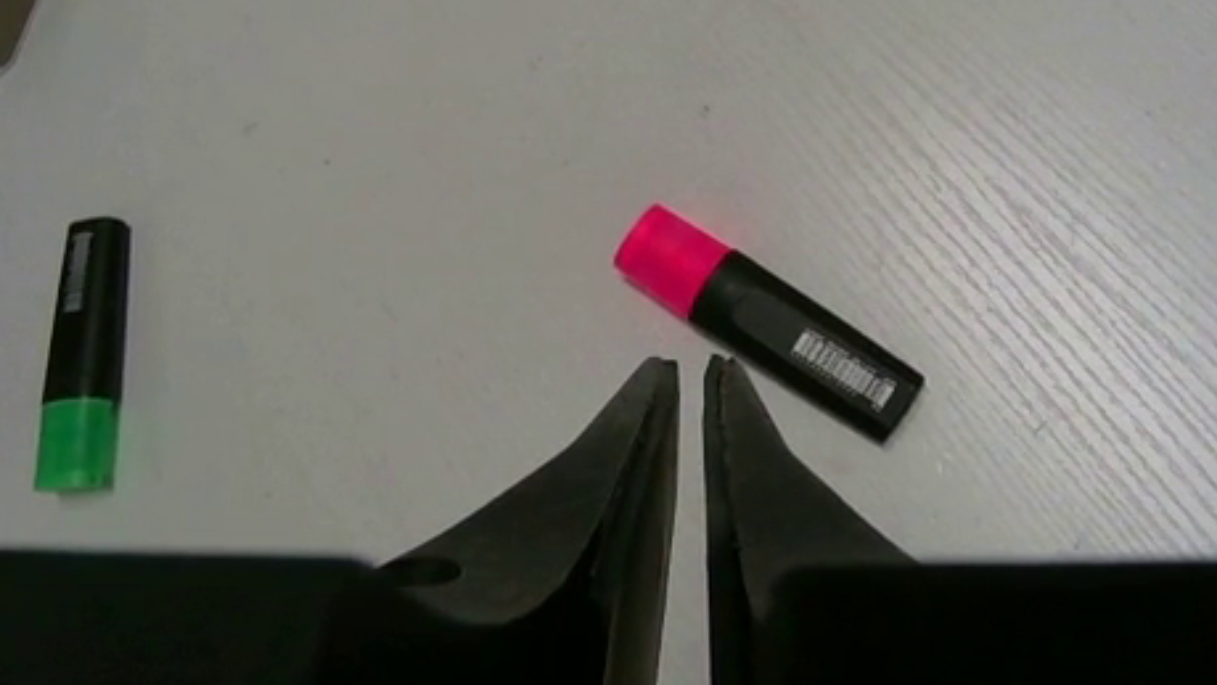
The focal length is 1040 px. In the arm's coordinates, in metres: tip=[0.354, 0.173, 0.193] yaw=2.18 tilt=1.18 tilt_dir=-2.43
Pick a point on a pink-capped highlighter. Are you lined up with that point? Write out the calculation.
Pink-capped highlighter: pixel (710, 281)
Going straight down, the gripper lands at: (859, 484)
Gap right in the image ≈ -0.043 m
Gap up in the image ≈ 0.061 m
Image right, in the arm's axes = (cos(yaw), sin(yaw)) = (cos(2.18), sin(2.18)) = (-0.572, 0.820)
Image up, in the arm's axes = (-sin(yaw), cos(yaw)) = (-0.820, -0.572)
Move = gap right × image right + gap up × image up = -0.043 × (-0.572, 0.820) + 0.061 × (-0.820, -0.572) = (-0.025, -0.070) m
Target = tip + move = (0.354, 0.173) + (-0.025, -0.070) = (0.329, 0.103) m
Length of the move = √((-0.025)² + (-0.070)²) = 0.074 m
Lined up (within 0.02 m)? 0.074 ≥ 0.02, so no
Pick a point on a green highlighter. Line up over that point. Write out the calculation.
Green highlighter: pixel (85, 353)
Going straight down, the gripper lands at: (859, 484)
Gap right in the image ≈ -0.287 m
Gap up in the image ≈ 0.049 m
Image right, in the arm's axes = (cos(yaw), sin(yaw)) = (cos(2.18), sin(2.18)) = (-0.572, 0.820)
Image up, in the arm's axes = (-sin(yaw), cos(yaw)) = (-0.820, -0.572)
Move = gap right × image right + gap up × image up = -0.287 × (-0.572, 0.820) + 0.049 × (-0.820, -0.572) = (0.124, -0.263) m
Target = tip + move = (0.354, 0.173) + (0.124, -0.263) = (0.478, -0.090) m
Length of the move = √(0.124² + (-0.263)²) = 0.291 m
Lined up to begin with (within 0.02 m)? 0.291 ≥ 0.02, so no
